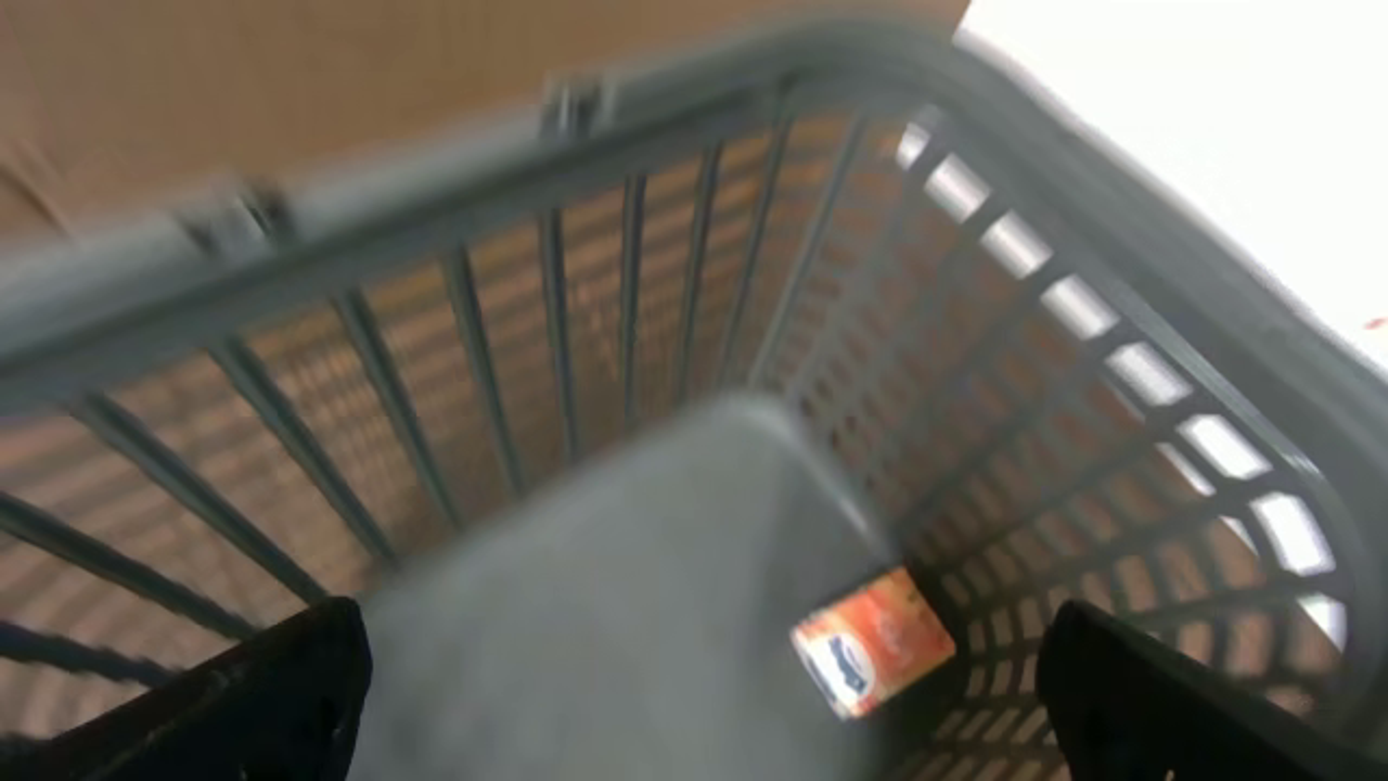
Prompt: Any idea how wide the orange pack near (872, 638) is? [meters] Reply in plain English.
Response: The width across the orange pack near (872, 638) works out to 0.081 meters.

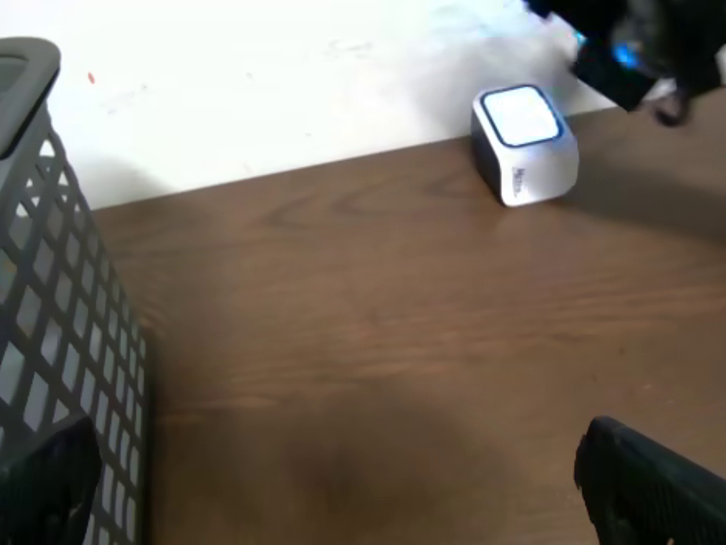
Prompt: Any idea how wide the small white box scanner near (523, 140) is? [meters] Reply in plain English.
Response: The width across the small white box scanner near (523, 140) works out to 0.108 meters.

